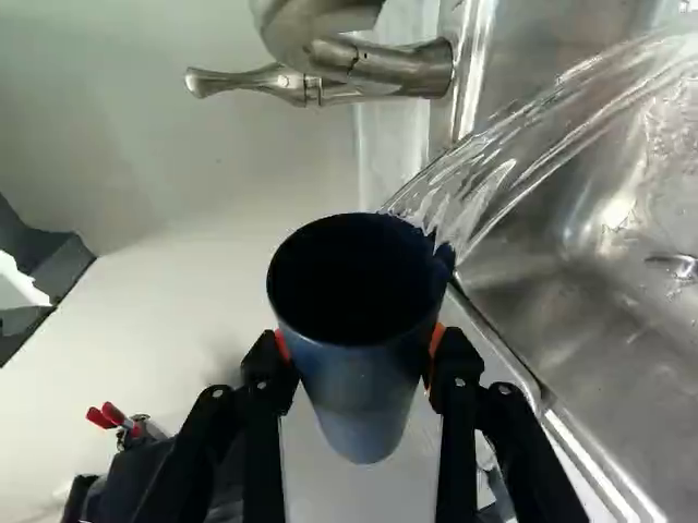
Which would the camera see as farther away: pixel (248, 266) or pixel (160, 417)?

Pixel (160, 417)

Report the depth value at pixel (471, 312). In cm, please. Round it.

Approximately 33 cm

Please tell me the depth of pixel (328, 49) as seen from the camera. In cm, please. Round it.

Approximately 19 cm

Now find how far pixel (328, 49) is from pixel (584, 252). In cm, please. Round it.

Approximately 42 cm

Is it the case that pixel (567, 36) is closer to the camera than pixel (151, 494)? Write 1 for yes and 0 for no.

0

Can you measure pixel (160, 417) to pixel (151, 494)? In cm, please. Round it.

Approximately 79 cm

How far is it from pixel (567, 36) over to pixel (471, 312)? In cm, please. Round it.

Approximately 31 cm

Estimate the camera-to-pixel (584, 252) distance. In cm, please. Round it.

Approximately 38 cm

